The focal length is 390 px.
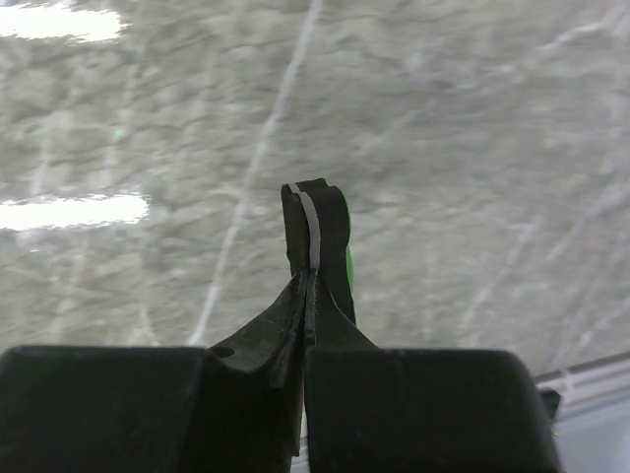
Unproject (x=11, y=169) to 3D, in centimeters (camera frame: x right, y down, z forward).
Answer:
(-15.8, -3.3, 19.4)

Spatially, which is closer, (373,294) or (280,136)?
(280,136)

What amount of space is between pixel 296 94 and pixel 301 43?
27mm

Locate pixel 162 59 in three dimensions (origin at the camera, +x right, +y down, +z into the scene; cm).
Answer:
(-8.2, -9.0, 19.7)

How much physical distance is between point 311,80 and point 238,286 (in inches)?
5.40

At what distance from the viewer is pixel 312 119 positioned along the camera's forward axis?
0.232m

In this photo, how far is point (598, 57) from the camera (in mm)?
279

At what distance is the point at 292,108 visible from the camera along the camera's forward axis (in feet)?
0.742

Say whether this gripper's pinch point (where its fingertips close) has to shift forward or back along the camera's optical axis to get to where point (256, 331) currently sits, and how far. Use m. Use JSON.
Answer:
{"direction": "back", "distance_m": 0.060}

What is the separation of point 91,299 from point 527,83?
1.048ft

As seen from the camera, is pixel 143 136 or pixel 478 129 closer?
pixel 143 136

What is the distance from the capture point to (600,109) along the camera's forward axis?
297 mm

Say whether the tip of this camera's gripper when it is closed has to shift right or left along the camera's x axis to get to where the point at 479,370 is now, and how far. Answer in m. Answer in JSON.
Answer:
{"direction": "right", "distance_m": 0.019}

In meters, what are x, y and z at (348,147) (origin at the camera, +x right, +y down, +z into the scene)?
(0.017, -0.055, 0.245)

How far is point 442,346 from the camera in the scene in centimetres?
34.0

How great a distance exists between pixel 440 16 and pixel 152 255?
0.227m

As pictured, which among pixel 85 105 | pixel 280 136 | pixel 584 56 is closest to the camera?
pixel 85 105

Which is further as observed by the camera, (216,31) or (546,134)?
(546,134)

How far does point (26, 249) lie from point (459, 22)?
0.285m

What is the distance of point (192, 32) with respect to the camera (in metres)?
0.196

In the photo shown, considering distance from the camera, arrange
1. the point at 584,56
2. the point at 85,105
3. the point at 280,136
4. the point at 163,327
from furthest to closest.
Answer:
the point at 584,56
the point at 163,327
the point at 280,136
the point at 85,105

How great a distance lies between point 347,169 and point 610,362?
40.6 cm

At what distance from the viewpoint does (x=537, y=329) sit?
37.4 cm

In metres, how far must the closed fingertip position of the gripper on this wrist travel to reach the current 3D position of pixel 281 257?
0.112

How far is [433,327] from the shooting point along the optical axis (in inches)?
12.89

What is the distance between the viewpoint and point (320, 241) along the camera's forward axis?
0.469 ft

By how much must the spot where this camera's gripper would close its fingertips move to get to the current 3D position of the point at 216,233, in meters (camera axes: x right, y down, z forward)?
(-0.061, -0.019, 0.090)
